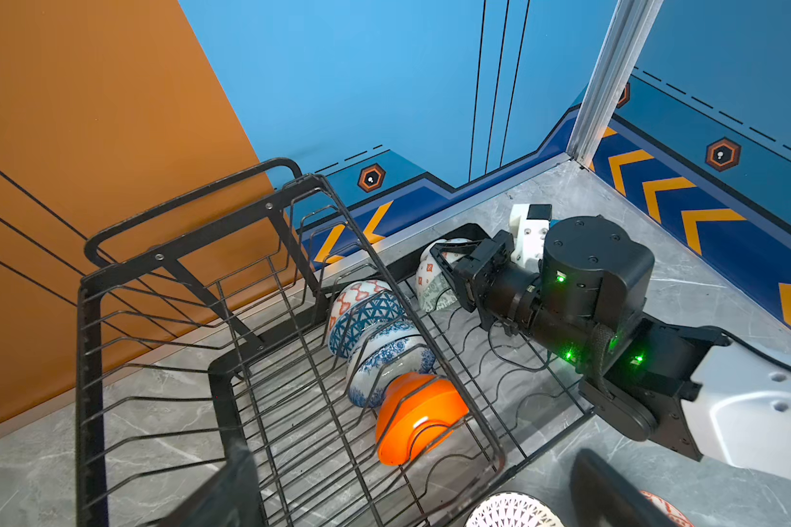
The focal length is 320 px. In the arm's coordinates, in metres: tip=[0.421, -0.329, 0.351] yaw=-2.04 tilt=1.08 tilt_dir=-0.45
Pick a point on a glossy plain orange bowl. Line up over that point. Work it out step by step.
Glossy plain orange bowl: at (432, 408)
Where the gripper would land: (425, 513)
Offset right in the picture ≈ 0.010 m
Offset up in the picture ≈ 0.081 m
Picture right, in the arm's axes = (cos(yaw), sin(yaw)) = (cos(-2.04), sin(-2.04)) = (-0.452, -0.892)
Picture up, in the arm's axes = (-sin(yaw), cos(yaw)) = (0.892, -0.452)
Move = offset right · picture right + offset up · picture up = 0.010 · (-0.452, -0.892) + 0.081 · (0.892, -0.452) = (0.068, -0.046) m
Target = tip + move = (0.421, -0.329) + (0.068, -0.046) = (0.489, -0.375) m
Length of the move = √(0.068² + (-0.046)²) = 0.082 m
Lined up to begin with (within 0.02 m)? 0.082 ≥ 0.02, so no
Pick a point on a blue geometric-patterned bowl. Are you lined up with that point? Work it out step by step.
Blue geometric-patterned bowl: at (367, 304)
Where the gripper would land: (425, 513)
Offset right in the picture ≈ -0.061 m
Offset up in the picture ≈ 0.187 m
Picture right, in the arm's axes = (cos(yaw), sin(yaw)) = (cos(-2.04), sin(-2.04)) = (-0.452, -0.892)
Picture up, in the arm's axes = (-sin(yaw), cos(yaw)) = (0.892, -0.452)
Move = offset right · picture right + offset up · picture up = -0.061 · (-0.452, -0.892) + 0.187 · (0.892, -0.452) = (0.194, -0.030) m
Target = tip + move = (0.421, -0.329) + (0.194, -0.030) = (0.615, -0.359) m
Length of the move = √(0.194² + (-0.030)²) = 0.196 m
Lined up (within 0.02 m)? 0.196 ≥ 0.02, so no
